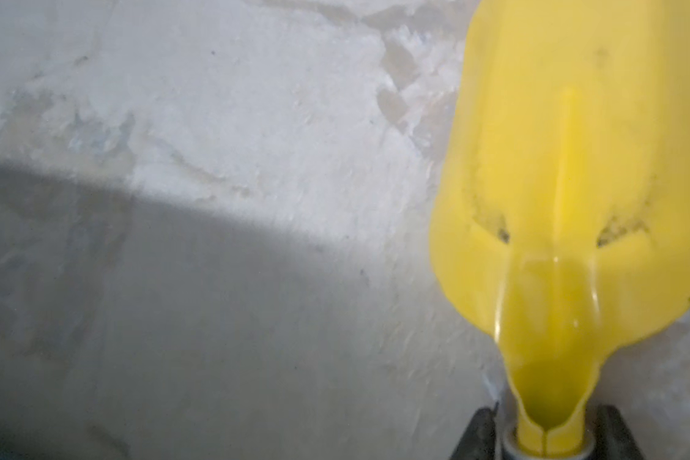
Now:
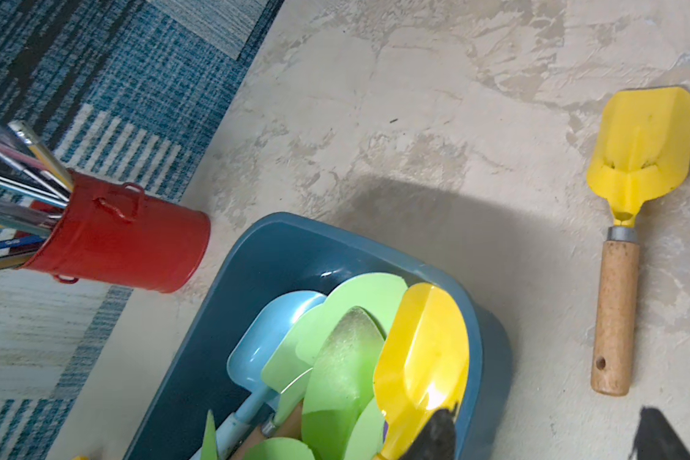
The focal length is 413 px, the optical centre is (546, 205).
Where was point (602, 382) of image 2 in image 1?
out of view
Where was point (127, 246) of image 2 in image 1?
out of view
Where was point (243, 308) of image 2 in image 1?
out of view
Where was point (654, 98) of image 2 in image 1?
out of view
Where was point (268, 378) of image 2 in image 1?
out of view
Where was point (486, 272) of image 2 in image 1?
out of view
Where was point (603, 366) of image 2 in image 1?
out of view
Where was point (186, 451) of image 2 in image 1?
out of view
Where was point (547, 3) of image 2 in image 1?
out of view
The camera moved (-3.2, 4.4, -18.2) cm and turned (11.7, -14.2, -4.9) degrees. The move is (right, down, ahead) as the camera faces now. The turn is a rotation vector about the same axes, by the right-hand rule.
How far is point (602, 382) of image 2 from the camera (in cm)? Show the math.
Match in image 1: out of view, so can't triangulate
Estimated depth ≈ 22.5 cm
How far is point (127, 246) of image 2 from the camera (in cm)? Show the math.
Match in image 1: out of view, so can't triangulate
Estimated depth ≈ 40.5 cm
